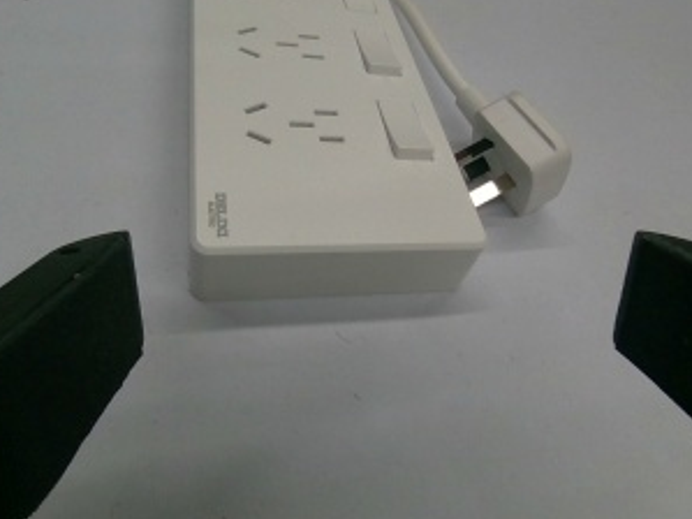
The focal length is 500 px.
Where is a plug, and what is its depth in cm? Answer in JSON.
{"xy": [524, 156], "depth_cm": 16.8}
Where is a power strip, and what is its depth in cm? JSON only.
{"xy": [332, 207], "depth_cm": 14.6}
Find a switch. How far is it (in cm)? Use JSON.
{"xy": [410, 144], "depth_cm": 16.4}
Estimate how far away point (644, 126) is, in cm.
25.1
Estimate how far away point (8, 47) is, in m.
0.19
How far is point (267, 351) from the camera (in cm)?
14.2
